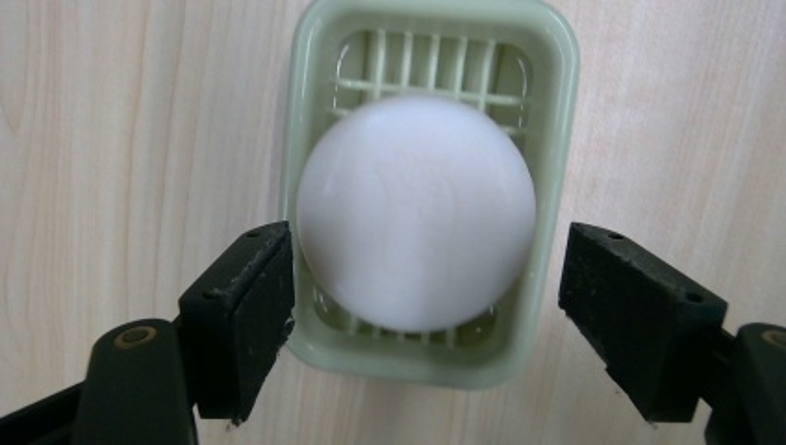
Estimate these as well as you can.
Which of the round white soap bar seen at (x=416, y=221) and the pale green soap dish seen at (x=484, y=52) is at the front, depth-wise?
round white soap bar
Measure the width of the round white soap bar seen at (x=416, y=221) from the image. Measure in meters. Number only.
0.063
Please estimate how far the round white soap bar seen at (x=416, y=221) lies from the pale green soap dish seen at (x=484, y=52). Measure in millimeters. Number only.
63
